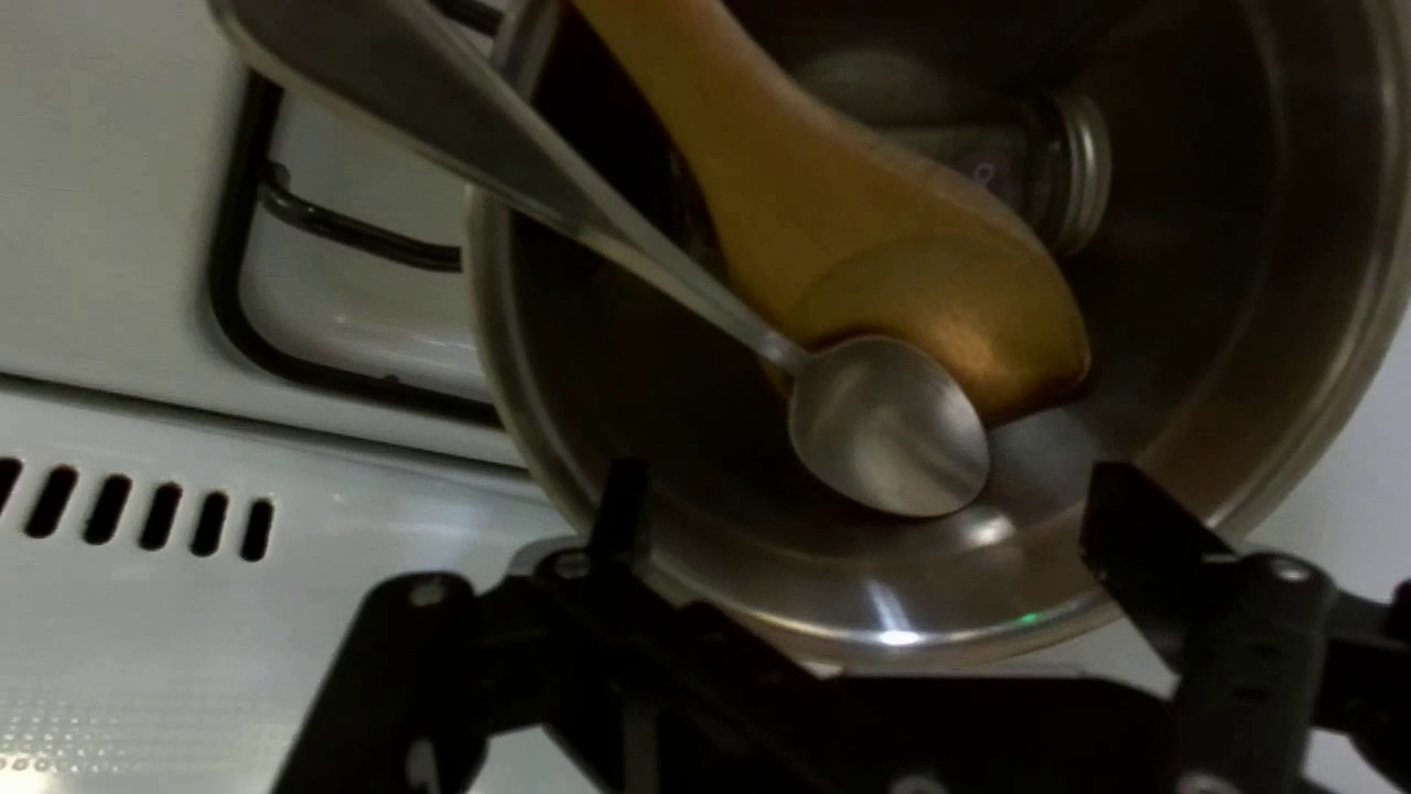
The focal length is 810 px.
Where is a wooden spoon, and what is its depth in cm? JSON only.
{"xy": [838, 211], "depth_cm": 15.4}
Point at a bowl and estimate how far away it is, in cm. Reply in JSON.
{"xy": [685, 485], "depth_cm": 18.2}
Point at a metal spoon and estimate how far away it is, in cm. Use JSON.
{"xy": [890, 430], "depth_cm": 18.9}
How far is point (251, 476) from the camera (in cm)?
22.1
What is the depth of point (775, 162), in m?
0.147
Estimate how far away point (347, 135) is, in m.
0.213
